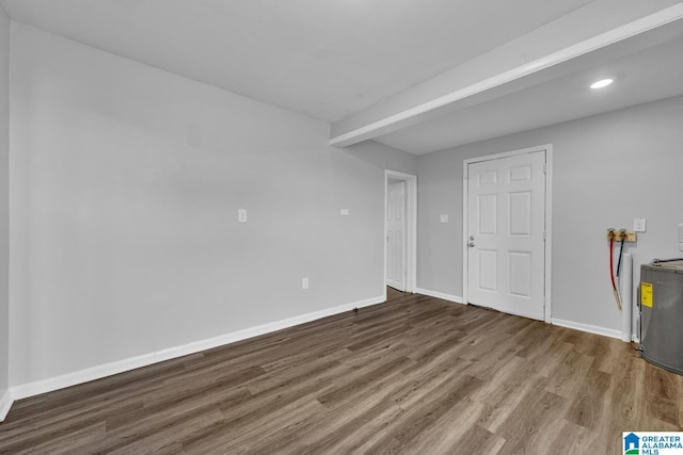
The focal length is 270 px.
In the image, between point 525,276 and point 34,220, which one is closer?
point 34,220

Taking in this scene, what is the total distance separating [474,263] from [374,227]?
1.56m

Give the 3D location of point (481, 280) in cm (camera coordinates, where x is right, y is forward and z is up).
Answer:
(203, 396, -77)

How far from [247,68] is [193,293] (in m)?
2.07

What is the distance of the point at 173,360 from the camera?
2406mm

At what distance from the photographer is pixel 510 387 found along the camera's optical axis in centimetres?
200

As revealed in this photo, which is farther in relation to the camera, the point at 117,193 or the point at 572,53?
the point at 117,193

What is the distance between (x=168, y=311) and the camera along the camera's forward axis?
2.42 meters

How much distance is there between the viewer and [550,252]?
3328 millimetres

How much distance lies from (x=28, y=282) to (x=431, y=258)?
4.54 meters

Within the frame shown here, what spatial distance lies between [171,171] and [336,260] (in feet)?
6.98

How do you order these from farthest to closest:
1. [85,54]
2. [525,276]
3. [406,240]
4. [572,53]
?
[406,240] > [525,276] > [85,54] > [572,53]

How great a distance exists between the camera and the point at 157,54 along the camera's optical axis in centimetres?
219

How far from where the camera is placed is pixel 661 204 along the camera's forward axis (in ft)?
8.70

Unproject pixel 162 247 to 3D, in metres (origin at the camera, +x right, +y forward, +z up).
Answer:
(-1.56, 2.39, -0.18)

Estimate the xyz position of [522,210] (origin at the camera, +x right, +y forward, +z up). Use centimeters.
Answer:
(234, 355, 22)

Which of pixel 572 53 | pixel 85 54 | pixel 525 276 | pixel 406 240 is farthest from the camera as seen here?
pixel 406 240

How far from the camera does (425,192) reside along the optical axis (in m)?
4.67

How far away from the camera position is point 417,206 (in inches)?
188

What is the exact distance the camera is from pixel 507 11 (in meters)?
1.70

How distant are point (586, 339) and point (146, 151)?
459 cm

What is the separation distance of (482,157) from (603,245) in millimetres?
1728

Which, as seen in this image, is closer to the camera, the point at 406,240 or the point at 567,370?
the point at 567,370
